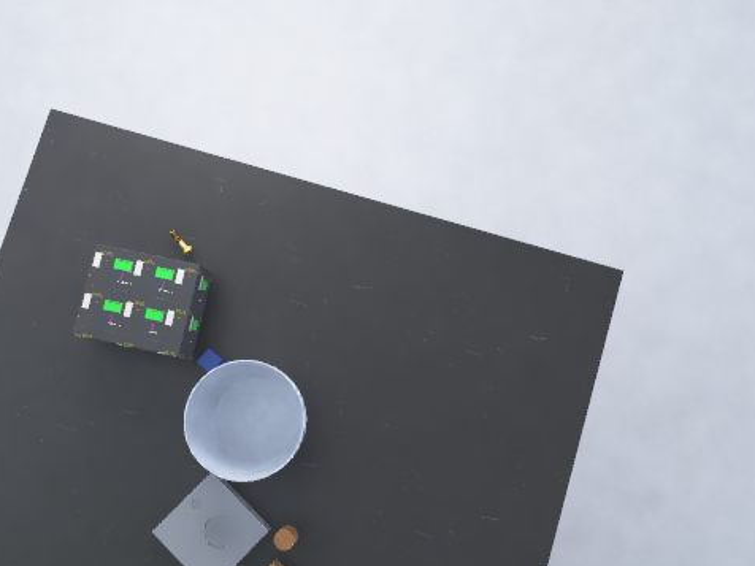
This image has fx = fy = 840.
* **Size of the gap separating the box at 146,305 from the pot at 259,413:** 48 millimeters
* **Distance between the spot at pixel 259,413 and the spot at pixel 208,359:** 102 millimeters
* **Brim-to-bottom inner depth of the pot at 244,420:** 97 millimeters
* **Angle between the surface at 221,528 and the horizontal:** 0°
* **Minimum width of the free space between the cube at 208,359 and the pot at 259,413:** 19 millimeters
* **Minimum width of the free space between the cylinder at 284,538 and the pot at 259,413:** 77 millimeters
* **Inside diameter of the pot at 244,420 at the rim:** 150 millimeters
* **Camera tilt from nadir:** 9°
